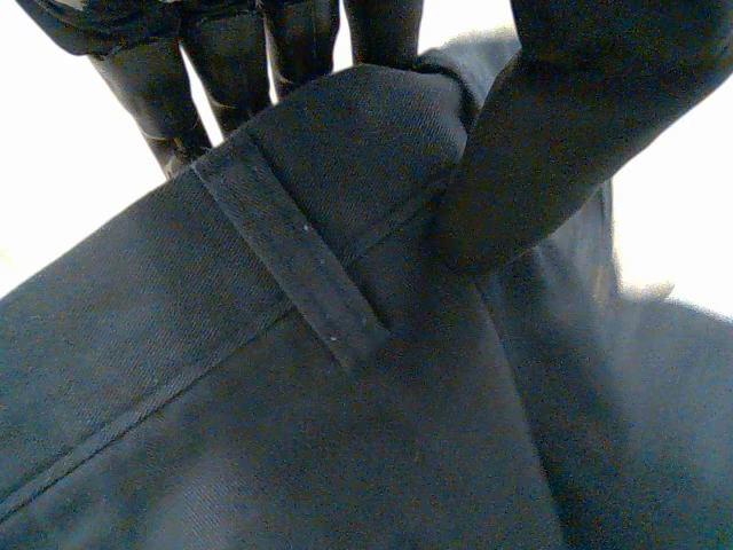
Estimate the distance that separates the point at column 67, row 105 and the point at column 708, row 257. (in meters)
approx. 0.733 meters
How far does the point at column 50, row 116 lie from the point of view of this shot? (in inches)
approx. 17.6 inches
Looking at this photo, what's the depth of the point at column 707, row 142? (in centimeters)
approx. 53.1 centimeters
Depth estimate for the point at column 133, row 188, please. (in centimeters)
approx. 45.9 centimeters
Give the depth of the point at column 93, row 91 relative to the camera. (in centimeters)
approx. 45.2 centimeters
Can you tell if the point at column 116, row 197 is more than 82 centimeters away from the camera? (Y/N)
N
